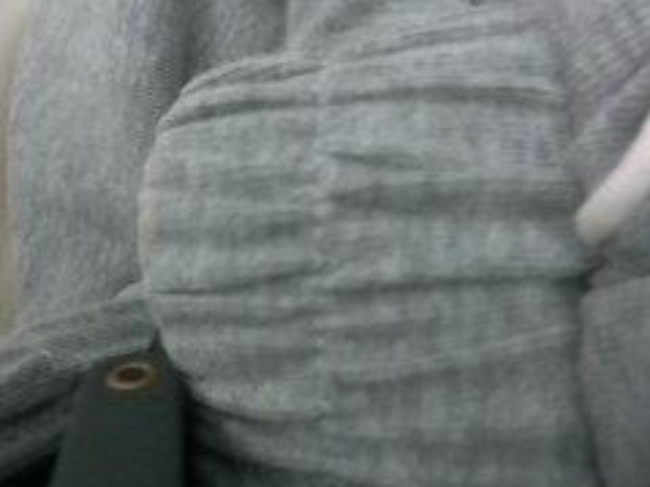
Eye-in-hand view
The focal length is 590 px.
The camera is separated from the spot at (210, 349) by seventy-one millimetres.
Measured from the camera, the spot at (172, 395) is seventy-one millimetres away.
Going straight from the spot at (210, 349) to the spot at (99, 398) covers fifteen millimetres.
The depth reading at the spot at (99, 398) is seventy-one millimetres.
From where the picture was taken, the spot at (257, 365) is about sixty-nine millimetres away.
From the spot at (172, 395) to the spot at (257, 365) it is twelve millimetres.
